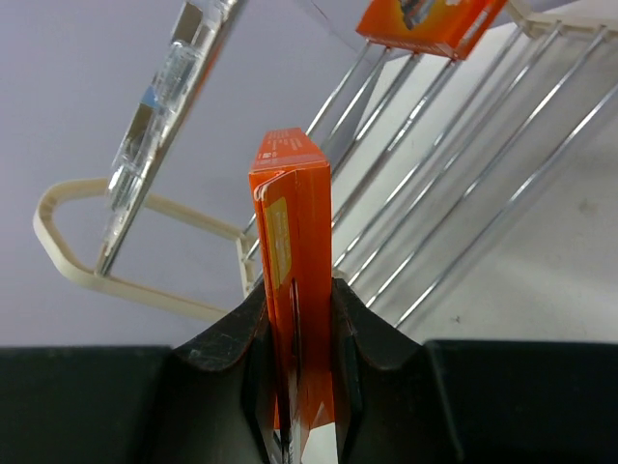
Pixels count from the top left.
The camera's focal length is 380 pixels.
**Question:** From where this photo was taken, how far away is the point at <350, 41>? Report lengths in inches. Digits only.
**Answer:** 30.3

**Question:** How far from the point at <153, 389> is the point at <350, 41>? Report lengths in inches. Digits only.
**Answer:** 33.3

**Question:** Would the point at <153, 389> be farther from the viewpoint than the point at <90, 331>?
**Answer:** No

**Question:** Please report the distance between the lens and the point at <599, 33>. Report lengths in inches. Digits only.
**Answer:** 15.4

